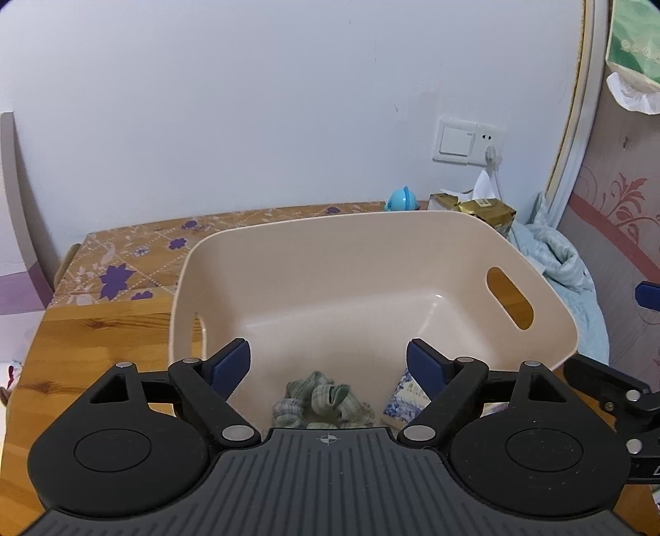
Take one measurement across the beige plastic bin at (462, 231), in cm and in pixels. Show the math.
True size ≈ 19.2 cm
Edge pixels: (359, 213), (379, 418)
Apparent size = √((379 − 359)² + (418 − 213)²) = 206 px
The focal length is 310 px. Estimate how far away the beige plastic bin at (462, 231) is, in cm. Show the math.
Depth = focal length × true size / apparent size = 310 × 19.2 / 206 = 28.9 cm
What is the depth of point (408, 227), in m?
0.309
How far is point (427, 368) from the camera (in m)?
0.118
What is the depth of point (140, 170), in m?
0.423
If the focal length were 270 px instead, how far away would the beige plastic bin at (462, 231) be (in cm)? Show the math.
Depth = focal length × true size / apparent size = 270 × 19.2 / 206 = 25.2 cm
